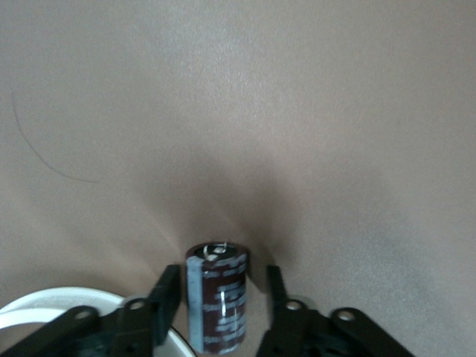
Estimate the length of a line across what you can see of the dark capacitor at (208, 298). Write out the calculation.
Real size ≈ 2.9 cm
Edge pixels: (187, 298), (245, 298)
Apparent size = 245 − 187 = 58 px
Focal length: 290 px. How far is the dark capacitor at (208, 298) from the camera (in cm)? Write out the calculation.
Depth = focal length × real size ÷ apparent size = 290 × 2.9 ÷ 58 = 14.5 cm
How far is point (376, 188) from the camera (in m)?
0.148
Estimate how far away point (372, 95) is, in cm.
14.1
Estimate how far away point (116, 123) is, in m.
0.153
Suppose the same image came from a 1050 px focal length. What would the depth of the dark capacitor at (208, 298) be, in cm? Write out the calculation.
Depth = focal length × real size ÷ apparent size = 1050 × 2.9 ÷ 58 = 52.5 cm
